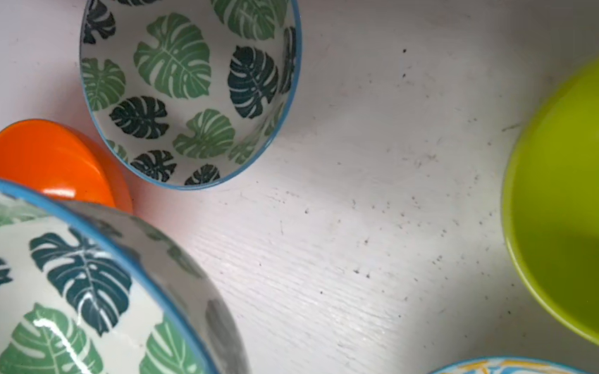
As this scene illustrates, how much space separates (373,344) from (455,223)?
0.078 meters

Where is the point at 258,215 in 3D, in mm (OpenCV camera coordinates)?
(-26, 16, 284)

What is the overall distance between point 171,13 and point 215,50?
29 millimetres

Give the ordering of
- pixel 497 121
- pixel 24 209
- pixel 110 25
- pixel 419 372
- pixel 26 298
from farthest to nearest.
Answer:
pixel 419 372
pixel 497 121
pixel 110 25
pixel 26 298
pixel 24 209

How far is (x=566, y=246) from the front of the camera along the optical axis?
0.233 metres

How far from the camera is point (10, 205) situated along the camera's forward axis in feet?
0.325

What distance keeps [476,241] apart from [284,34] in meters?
0.137

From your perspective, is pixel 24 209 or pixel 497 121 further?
pixel 497 121

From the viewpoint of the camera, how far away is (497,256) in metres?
0.259

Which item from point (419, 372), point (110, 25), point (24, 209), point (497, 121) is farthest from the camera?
point (419, 372)

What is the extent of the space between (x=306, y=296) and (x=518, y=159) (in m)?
0.135

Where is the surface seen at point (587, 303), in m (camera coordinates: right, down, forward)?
(0.112, 0.045, 0.213)

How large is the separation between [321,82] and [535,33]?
98 mm

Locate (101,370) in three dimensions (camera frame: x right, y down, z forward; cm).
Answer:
(-6.6, 5.7, 14.6)

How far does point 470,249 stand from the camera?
0.262 m

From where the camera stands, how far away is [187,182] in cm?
22.4

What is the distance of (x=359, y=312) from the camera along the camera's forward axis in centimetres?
27.8

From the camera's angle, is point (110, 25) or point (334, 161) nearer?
point (110, 25)

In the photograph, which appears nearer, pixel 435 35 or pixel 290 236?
pixel 435 35

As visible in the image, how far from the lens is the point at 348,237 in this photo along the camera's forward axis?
0.274 m

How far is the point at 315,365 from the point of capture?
287mm

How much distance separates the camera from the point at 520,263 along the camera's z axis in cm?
20.1

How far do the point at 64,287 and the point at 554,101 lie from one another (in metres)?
0.181
